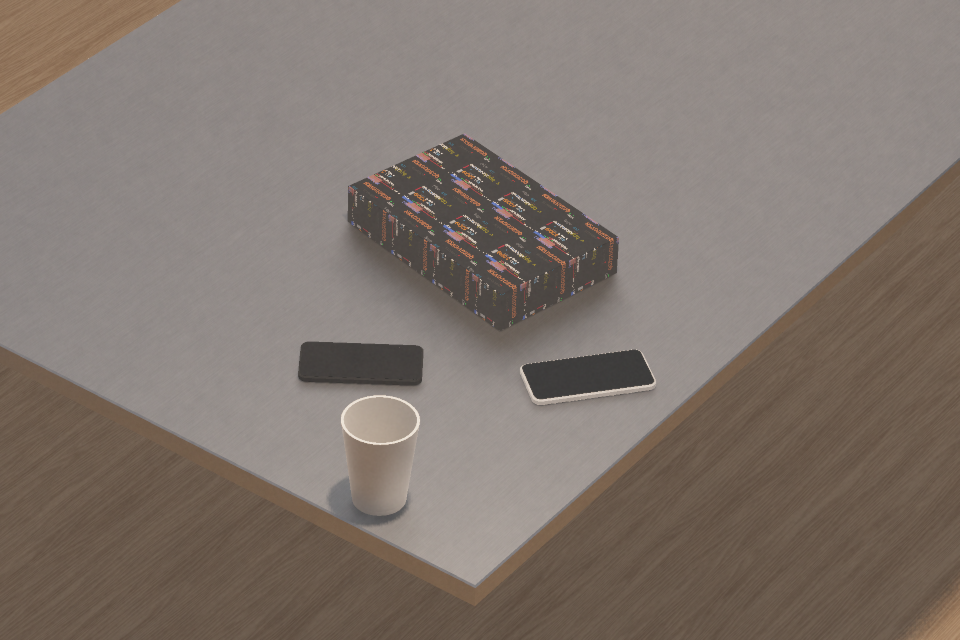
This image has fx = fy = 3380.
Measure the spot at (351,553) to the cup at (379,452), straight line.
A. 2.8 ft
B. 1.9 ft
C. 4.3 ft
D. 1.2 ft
C.
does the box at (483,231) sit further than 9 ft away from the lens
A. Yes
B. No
A.
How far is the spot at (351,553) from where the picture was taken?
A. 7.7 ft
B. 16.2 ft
B.
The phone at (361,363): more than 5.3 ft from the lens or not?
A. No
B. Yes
B.
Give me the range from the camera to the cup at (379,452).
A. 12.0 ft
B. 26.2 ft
A.
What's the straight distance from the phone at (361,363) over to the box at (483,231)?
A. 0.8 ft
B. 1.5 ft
A.
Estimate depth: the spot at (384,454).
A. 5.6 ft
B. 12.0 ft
B.
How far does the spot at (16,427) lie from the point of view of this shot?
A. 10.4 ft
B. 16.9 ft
B.
